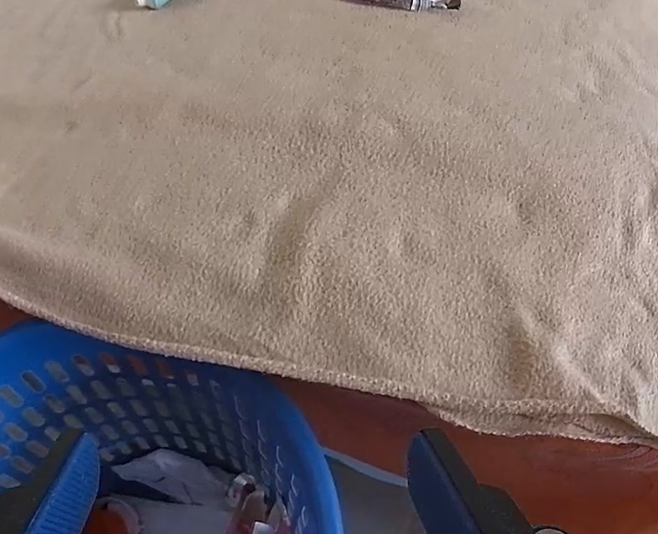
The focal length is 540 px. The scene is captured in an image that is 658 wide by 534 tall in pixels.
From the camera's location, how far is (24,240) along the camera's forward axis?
21.8 cm

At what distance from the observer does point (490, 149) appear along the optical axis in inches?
10.25

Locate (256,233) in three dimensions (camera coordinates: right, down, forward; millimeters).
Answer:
(-31, -15, 228)

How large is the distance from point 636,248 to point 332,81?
0.184 m

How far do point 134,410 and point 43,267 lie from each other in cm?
16.8

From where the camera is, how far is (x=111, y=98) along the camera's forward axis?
276mm

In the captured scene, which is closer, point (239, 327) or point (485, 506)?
point (485, 506)

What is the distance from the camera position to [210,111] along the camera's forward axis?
0.270m

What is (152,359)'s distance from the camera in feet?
0.950

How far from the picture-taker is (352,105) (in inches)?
10.75

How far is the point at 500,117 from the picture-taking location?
0.276 m

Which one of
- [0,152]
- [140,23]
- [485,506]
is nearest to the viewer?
[485,506]

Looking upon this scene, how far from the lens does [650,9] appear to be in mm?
403

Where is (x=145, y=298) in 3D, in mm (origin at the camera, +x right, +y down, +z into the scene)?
(-74, 12, 208)

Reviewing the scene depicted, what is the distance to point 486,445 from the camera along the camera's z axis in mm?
242

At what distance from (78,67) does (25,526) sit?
0.999ft

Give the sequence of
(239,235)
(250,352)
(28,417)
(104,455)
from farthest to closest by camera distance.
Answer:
(104,455)
(28,417)
(239,235)
(250,352)

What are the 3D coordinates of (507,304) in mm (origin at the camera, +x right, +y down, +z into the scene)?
(74, 15, 214)

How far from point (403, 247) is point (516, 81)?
0.153 meters

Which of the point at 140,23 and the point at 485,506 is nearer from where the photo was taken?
the point at 485,506

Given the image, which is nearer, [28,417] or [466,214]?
[466,214]

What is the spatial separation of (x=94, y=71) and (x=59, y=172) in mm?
86

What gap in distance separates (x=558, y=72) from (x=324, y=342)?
0.246 m
